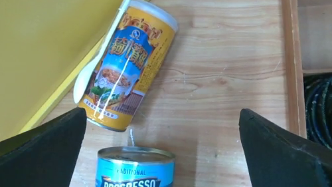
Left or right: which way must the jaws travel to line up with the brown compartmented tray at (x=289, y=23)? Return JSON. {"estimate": "right"}
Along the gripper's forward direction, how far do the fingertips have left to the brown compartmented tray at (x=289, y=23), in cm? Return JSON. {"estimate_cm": 13.8}
